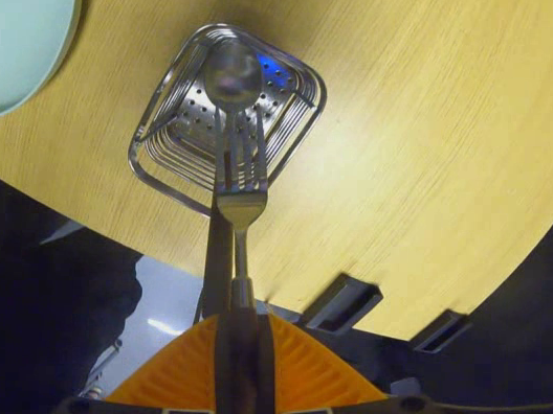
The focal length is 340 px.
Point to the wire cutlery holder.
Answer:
(292, 109)

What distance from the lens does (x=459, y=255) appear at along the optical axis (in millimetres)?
322

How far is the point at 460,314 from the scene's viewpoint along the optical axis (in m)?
0.368

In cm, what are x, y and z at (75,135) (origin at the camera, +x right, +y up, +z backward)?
(-17.3, 6.9, -25.4)

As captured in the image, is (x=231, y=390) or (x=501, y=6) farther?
(x=501, y=6)

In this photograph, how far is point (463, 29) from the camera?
21.8cm

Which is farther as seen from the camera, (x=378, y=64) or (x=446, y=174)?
(x=446, y=174)

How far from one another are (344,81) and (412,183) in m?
0.116

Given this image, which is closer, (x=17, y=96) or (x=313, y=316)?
(x=17, y=96)

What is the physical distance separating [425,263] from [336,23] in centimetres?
26.9

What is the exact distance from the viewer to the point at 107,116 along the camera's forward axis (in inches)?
9.74

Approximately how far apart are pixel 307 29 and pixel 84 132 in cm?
20.7

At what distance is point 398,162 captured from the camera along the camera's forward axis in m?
0.273

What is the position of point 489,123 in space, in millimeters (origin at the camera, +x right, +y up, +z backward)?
(193, 80, -256)

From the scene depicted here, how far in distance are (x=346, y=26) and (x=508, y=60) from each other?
0.157m

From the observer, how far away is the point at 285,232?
30.4 cm

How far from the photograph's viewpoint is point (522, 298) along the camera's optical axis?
369mm

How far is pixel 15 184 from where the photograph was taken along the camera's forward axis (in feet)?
0.914

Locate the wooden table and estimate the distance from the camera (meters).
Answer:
[428,109], 0.251 meters
